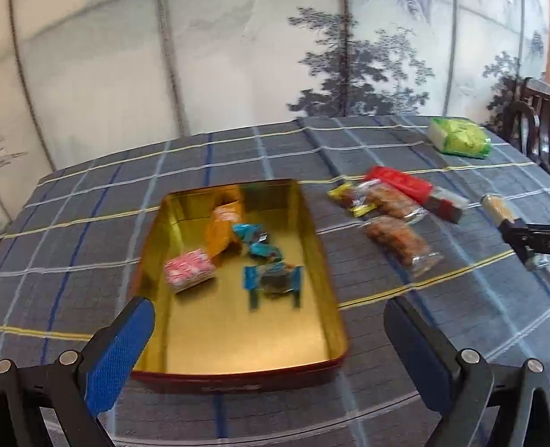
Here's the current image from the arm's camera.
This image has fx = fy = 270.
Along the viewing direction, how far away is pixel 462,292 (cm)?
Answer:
24.9 cm
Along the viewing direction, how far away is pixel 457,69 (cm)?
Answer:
76.8 cm
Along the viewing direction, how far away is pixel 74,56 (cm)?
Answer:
50.9 cm
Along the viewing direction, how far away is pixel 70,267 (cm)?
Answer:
30.6 cm
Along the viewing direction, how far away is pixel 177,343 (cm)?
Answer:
23.1 cm
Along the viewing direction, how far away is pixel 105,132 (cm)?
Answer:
68.5 cm
